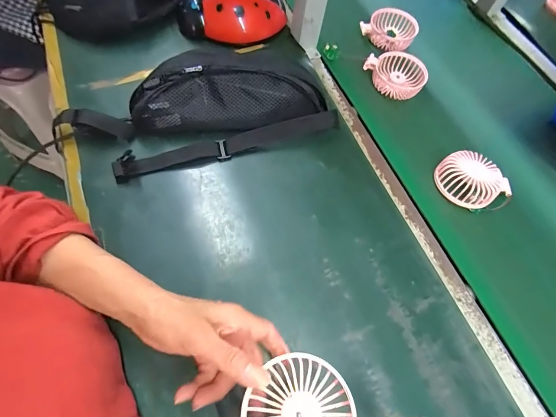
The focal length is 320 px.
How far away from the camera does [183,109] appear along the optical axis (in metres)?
0.445

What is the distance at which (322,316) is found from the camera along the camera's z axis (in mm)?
378

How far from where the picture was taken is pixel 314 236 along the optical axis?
1.383 ft

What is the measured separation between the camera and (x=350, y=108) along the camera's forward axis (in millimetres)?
527

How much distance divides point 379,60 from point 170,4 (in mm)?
376

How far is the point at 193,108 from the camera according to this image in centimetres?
44.7

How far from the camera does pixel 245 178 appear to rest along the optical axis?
452 mm

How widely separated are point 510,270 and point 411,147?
1.221 feet

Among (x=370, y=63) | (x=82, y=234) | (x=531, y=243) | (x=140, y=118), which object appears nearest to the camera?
(x=82, y=234)

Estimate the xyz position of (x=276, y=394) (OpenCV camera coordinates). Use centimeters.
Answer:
(-0.2, 16.4, 28.2)

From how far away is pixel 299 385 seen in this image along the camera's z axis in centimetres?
28.3

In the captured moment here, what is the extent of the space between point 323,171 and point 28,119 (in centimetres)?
98.7

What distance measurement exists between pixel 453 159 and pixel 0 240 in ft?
1.789

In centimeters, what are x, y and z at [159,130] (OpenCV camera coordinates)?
(-16.9, -11.2, 45.4)

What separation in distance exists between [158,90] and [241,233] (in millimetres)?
224

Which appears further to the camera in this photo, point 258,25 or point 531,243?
point 531,243

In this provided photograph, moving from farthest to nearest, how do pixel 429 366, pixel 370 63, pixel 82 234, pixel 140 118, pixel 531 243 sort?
pixel 531 243 → pixel 370 63 → pixel 140 118 → pixel 429 366 → pixel 82 234

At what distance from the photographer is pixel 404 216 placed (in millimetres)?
447

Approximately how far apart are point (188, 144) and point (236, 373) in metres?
0.325

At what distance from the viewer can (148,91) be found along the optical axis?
440 mm

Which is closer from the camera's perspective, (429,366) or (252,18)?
(429,366)

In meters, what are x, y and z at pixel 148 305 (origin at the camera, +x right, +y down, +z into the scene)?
(-0.110, 0.082, 0.270)

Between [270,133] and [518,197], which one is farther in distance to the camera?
[518,197]
